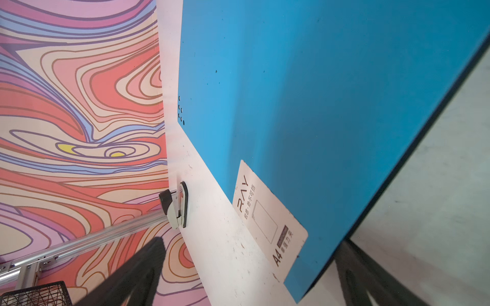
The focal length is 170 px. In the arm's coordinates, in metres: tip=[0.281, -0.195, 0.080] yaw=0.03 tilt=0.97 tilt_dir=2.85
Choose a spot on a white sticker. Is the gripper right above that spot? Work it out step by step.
White sticker: at (274, 227)
Spot straight below the gripper: (290, 223)
Gap right in the image ~ -0.015 m
Gap up in the image ~ -0.012 m
Image right, in the arm's axes = (cos(yaw), sin(yaw)) = (cos(0.03), sin(0.03)) = (1.000, 0.030)
Image up, in the arm's axes = (-sin(yaw), cos(yaw)) = (-0.030, 1.000)
Move = gap right * image right + gap up * image up = -0.015 * (1.000, 0.030) + (-0.012) * (-0.030, 1.000) = (-0.015, -0.012) m
Goal = tip + move = (0.281, -0.195) + (-0.015, -0.012) = (0.266, -0.207) m
Distance to move = sqrt((-0.015)**2 + (-0.012)**2) = 0.019 m
Lined up (within 0.02 m)? 0.019 < 0.02, so yes
